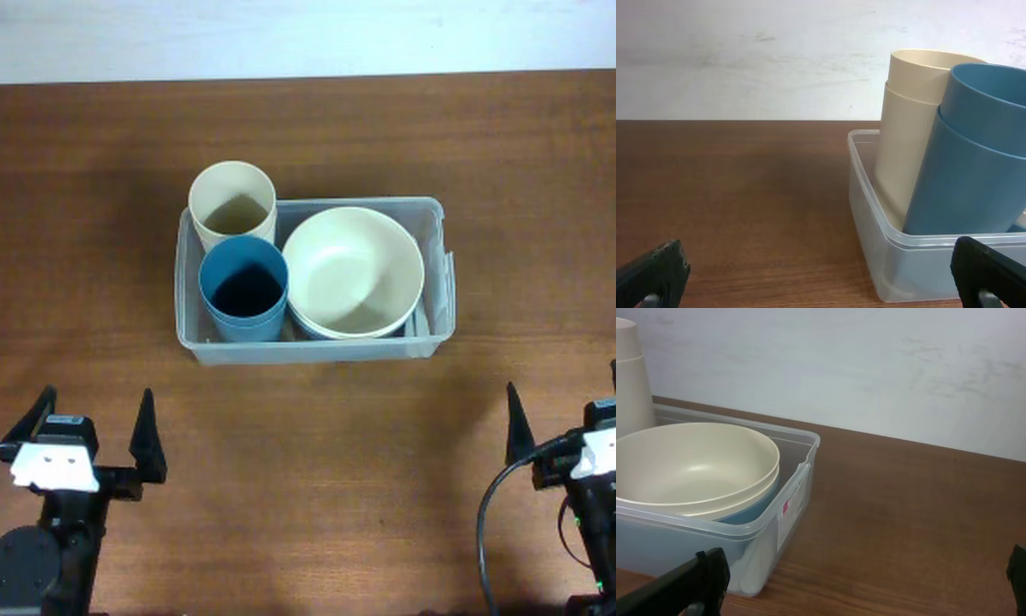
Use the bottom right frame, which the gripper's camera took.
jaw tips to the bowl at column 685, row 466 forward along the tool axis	0.242 m
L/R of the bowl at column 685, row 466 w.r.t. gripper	left
